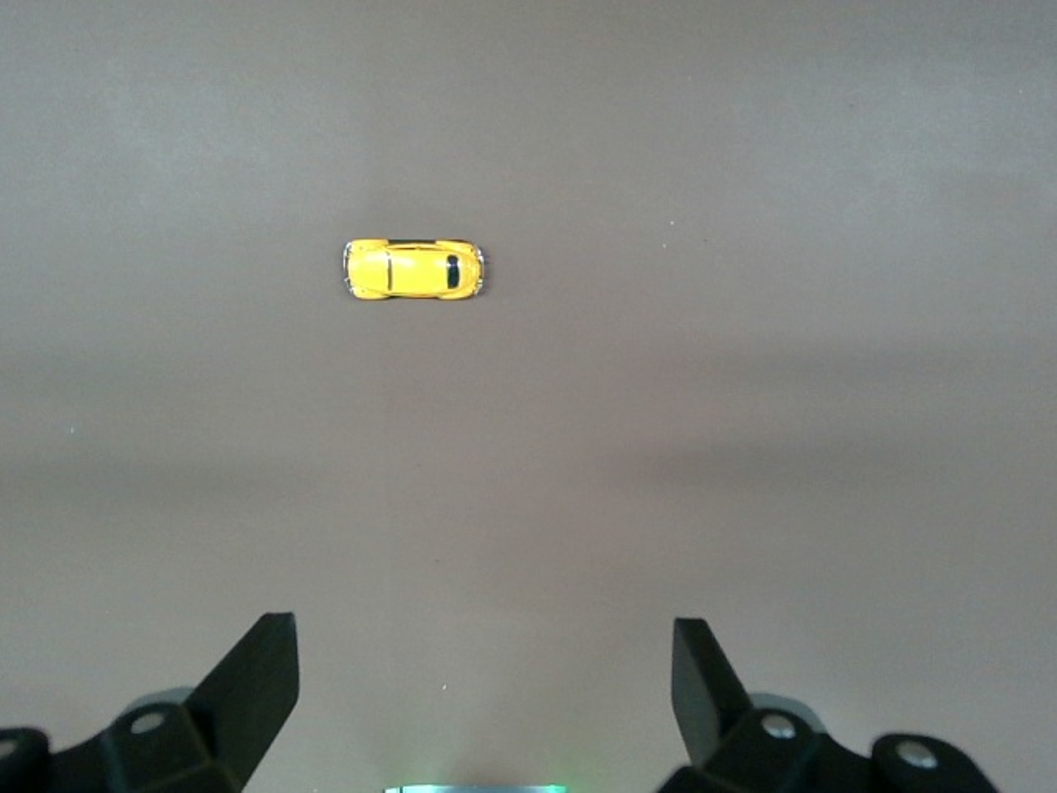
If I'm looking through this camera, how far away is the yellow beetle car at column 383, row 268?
~0.500 m
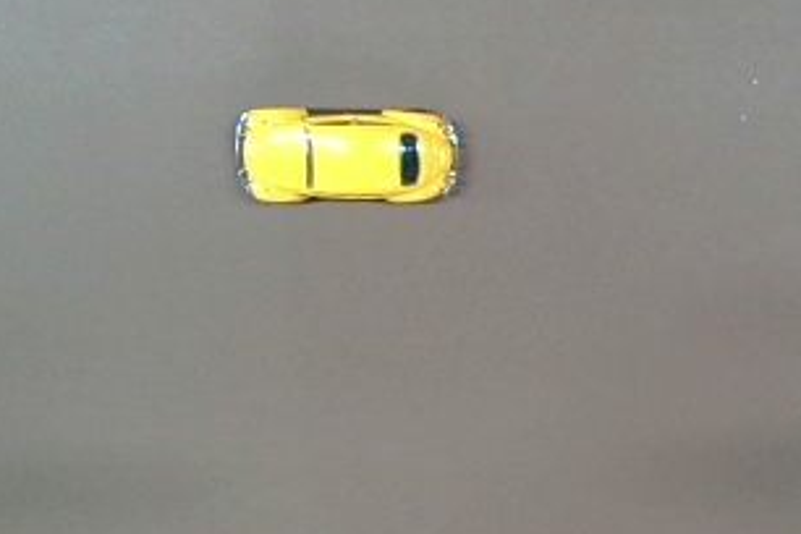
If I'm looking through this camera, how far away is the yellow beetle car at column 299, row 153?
~0.502 m
